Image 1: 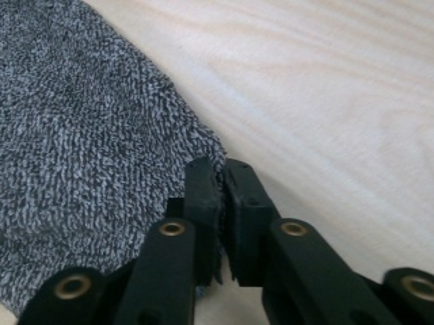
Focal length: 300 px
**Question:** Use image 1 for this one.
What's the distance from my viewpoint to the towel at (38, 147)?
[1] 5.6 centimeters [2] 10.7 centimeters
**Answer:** 2

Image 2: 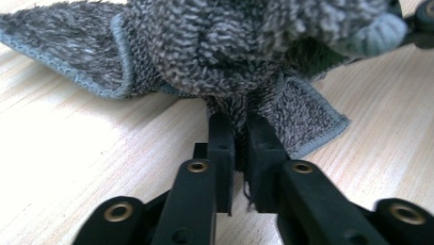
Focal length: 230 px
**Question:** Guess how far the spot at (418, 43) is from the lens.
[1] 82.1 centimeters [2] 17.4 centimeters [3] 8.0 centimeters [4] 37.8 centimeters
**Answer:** 3

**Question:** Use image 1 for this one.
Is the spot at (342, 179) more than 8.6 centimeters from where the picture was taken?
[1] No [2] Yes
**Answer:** 2

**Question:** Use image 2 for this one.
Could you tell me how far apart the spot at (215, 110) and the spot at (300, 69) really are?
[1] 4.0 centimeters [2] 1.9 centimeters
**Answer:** 1

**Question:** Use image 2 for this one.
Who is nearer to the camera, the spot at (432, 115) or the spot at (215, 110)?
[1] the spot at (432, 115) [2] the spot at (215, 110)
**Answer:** 2

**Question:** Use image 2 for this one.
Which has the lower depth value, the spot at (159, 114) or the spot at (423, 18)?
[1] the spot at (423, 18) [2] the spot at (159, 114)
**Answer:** 1

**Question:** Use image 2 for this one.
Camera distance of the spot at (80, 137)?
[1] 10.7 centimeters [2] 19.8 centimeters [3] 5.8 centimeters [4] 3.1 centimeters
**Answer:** 1

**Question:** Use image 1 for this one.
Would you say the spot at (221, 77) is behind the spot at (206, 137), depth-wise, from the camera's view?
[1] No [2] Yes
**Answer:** 2

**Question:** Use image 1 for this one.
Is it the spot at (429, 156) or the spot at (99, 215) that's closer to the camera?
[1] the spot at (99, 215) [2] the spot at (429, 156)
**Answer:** 1

